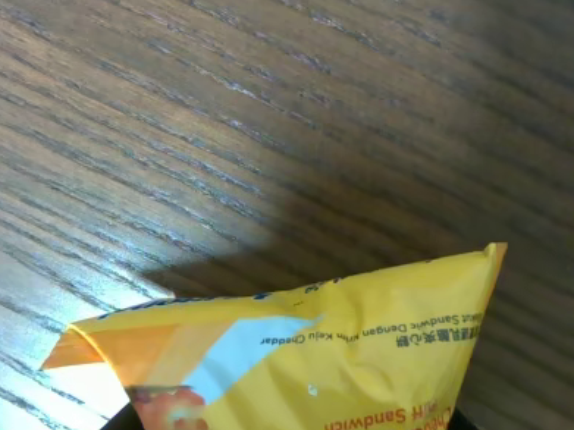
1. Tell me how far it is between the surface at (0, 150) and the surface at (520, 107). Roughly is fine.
11 centimeters
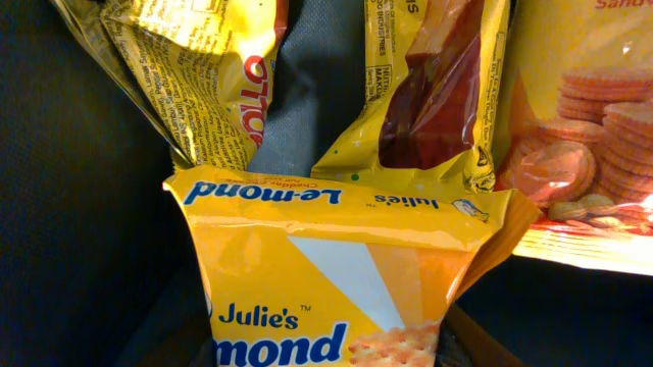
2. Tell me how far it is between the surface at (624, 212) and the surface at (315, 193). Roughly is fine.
7 centimeters
